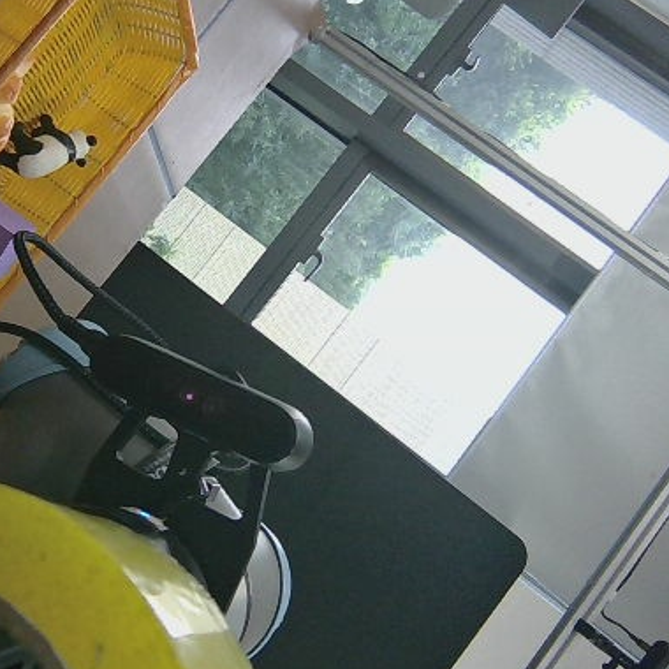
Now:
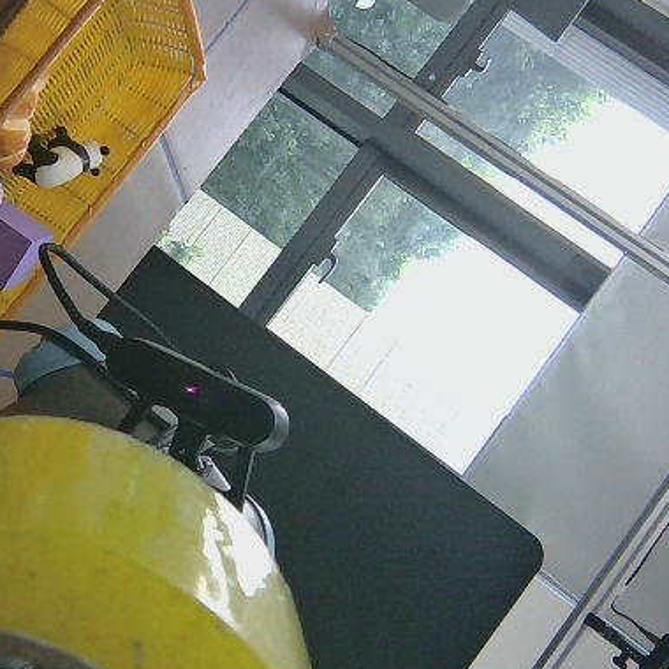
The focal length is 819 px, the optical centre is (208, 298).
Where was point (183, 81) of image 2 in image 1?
[175, 70]
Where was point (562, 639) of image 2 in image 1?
[551, 647]
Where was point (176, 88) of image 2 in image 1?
[167, 77]
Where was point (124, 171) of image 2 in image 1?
[111, 162]
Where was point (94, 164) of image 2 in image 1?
[80, 154]
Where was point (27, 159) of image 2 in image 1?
[9, 147]
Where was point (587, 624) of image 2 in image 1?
[576, 630]
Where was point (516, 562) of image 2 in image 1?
[500, 564]
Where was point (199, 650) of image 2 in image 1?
moved
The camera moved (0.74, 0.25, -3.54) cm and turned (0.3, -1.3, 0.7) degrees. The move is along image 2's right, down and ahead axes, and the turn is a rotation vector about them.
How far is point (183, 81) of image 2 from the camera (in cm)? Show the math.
In image 1: (175, 70)
Lens distortion: small
Without the rotation = (175, 70) rotated by (-0.3, 1.3, -0.7) degrees = (191, 75)
Shift in x = 191 − 183 = 8 px, too small to triangulate
Estimated depth ≈ 89.0 cm
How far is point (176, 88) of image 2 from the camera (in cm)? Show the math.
In image 1: (167, 77)
Lens distortion: small
Without the rotation = (167, 77) rotated by (-0.3, 1.3, -0.7) degrees = (183, 82)
Shift in x = 183 − 176 = 7 px, too small to triangulate
Estimated depth ≈ 89.0 cm
